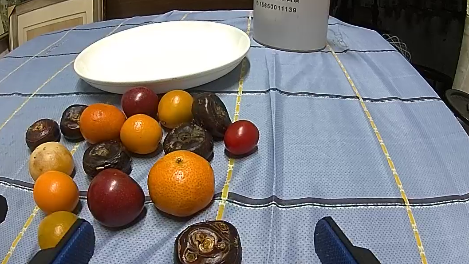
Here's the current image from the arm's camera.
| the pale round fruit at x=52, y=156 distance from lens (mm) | 206 |
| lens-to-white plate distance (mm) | 412 |
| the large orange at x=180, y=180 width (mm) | 44 |
